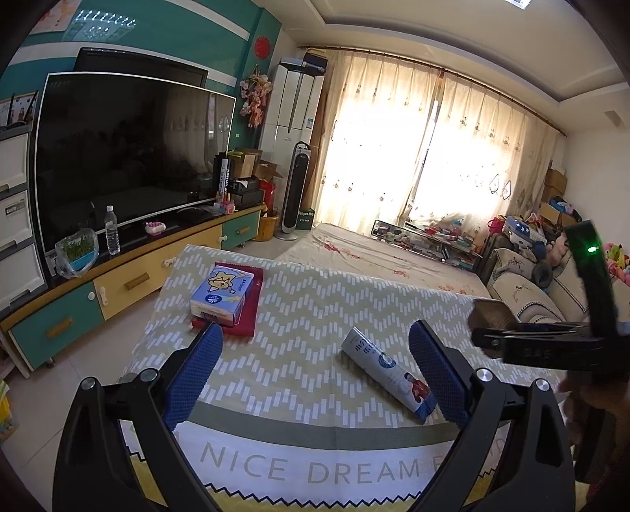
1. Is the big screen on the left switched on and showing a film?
No, it's dark.
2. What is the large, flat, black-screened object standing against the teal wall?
Television
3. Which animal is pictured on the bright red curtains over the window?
The curtains are cream, not red, with no animal clearly visible.
4. From the camera's point of view, how much farther is the TV cabinet @ 130,275 than the tube @ 388,368, in cm? A rough figure will do. Reply in plain English.
My estimate is 75 centimeters.
5. Tell me how far into the scene the spot @ 221,291 sits, measured from the camera. Use cm. A rough figure will do. Reply in plain English.
I'd estimate 26 centimeters.
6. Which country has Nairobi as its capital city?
Nairobi is the capital of Kenya.
